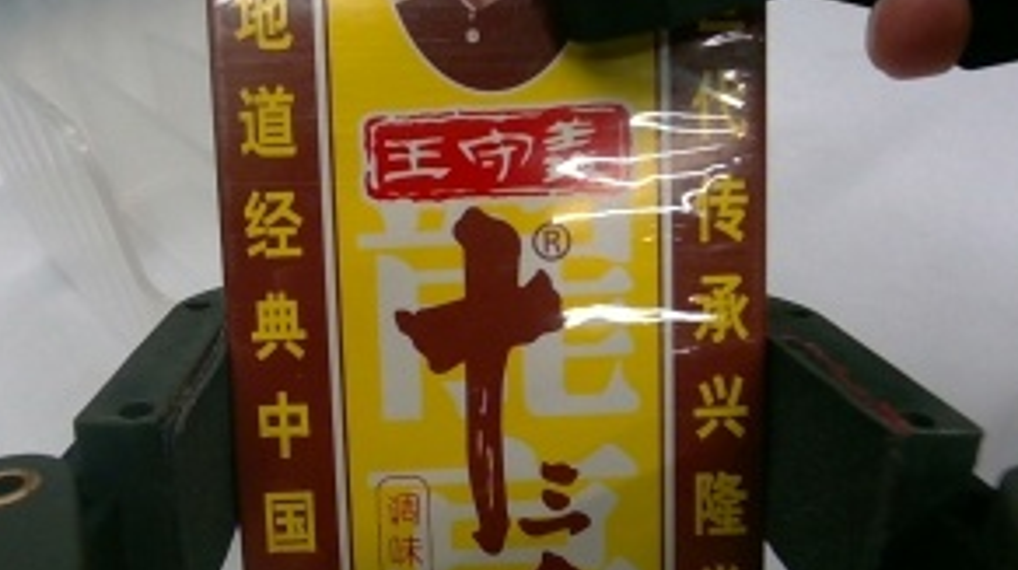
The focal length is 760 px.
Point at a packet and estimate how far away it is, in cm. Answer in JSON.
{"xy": [491, 180], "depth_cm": 7.3}
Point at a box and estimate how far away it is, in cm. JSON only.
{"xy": [61, 22], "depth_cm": 24.1}
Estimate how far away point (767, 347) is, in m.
0.078
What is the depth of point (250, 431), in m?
0.076
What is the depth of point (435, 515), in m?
0.076
